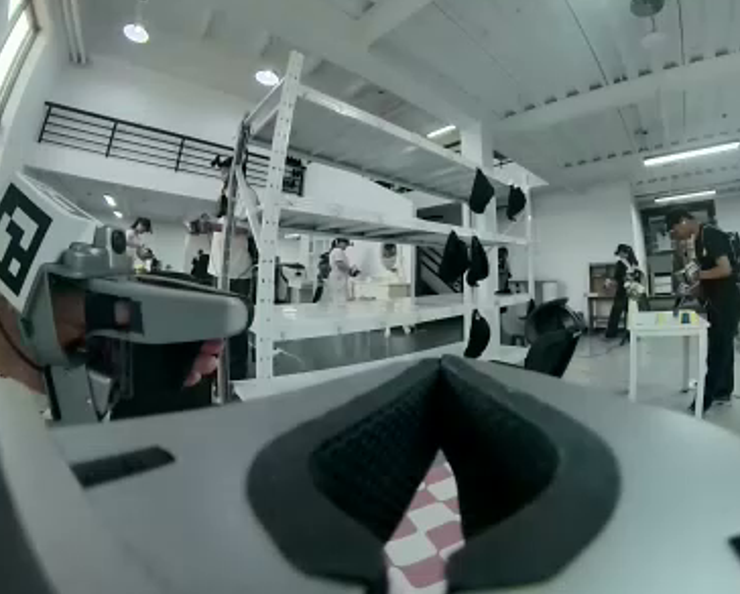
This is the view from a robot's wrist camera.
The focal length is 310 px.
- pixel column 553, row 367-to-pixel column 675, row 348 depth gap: 1.5 meters
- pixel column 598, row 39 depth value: 1.3 meters
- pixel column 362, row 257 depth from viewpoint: 5.1 meters
